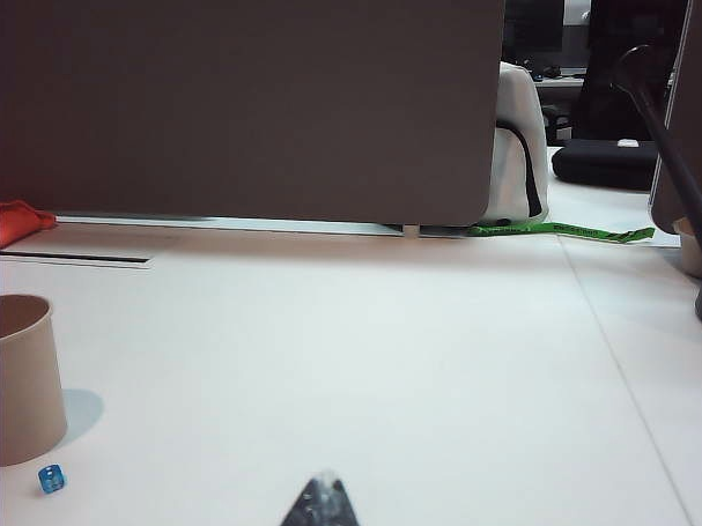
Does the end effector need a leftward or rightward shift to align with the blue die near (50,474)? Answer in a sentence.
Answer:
The side of the gripper that the blue die near (50,474) is on is the left.
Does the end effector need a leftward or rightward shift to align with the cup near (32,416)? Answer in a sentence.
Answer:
The side of the gripper that the cup near (32,416) is on is the left.
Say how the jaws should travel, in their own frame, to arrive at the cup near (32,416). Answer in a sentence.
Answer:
The hand-frame displacement from the fingertips to the cup near (32,416) is 8.3 in to the left, 6.7 in down and 6.8 in forward.
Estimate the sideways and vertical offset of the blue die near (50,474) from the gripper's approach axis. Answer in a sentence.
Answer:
Aligning the claw with the blue die near (50,474) in gripper coordinates takes 7.4 in to the left and 7.3 in down.
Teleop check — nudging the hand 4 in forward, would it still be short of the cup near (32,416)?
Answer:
yep
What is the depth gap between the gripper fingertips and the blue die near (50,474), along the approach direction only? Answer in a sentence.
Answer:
In the gripper's forward direction, the gap from the tips to the blue die near (50,474) measures 5.6 in.
